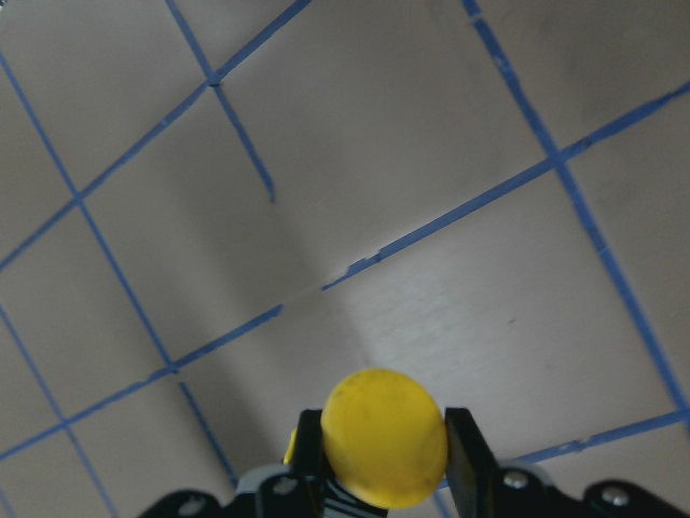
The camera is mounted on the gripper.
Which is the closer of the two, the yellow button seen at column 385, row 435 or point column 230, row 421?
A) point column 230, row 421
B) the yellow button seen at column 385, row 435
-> B
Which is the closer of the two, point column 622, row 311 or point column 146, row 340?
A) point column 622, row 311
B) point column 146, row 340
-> A
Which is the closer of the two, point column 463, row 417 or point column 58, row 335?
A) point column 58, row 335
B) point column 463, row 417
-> B
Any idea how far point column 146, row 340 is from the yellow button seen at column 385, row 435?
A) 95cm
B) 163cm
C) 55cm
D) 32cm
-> C
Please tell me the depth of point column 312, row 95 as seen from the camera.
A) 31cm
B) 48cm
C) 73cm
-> B
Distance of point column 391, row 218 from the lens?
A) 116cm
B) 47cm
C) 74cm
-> B
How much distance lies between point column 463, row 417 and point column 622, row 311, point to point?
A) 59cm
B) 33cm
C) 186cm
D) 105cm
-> B
